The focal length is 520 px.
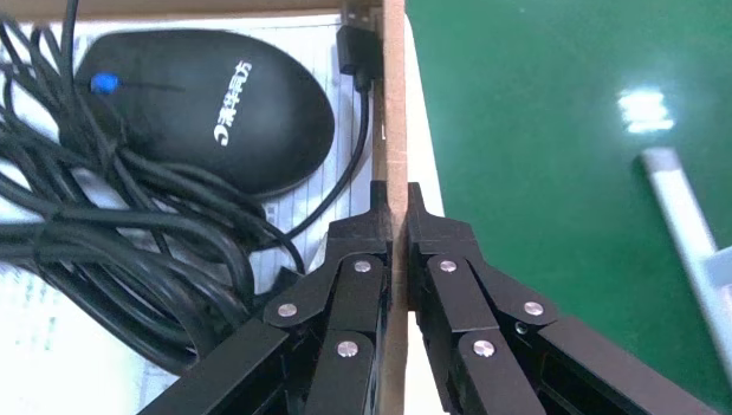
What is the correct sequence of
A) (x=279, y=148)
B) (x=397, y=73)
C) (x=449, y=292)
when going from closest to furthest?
(x=449, y=292) < (x=397, y=73) < (x=279, y=148)

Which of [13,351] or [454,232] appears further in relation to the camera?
[13,351]

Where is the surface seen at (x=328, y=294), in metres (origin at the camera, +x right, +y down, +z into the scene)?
(-0.008, 0.018, 0.106)

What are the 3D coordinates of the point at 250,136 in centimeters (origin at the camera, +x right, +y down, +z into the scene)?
(-4.7, -2.9, 20.8)

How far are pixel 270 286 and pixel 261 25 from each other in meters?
0.13

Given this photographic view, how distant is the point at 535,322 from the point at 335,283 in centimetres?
4.2

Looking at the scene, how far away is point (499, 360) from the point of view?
8.6cm

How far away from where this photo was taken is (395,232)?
142mm

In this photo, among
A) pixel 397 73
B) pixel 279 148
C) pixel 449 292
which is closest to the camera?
pixel 449 292

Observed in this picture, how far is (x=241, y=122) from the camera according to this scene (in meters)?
0.21

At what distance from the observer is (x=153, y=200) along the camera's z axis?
0.20 m

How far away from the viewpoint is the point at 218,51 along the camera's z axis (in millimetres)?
216

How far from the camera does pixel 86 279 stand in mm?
183

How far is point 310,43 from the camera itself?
243 mm

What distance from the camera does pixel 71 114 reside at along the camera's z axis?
0.660 ft

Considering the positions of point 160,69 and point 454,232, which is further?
point 160,69

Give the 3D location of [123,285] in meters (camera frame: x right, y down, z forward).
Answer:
(-0.086, 0.028, 0.184)

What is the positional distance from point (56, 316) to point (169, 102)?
0.315ft

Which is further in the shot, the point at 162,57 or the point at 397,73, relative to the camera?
the point at 162,57

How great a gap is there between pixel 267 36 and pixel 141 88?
0.213 feet

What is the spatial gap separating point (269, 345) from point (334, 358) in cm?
1.2

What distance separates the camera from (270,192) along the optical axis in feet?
0.70
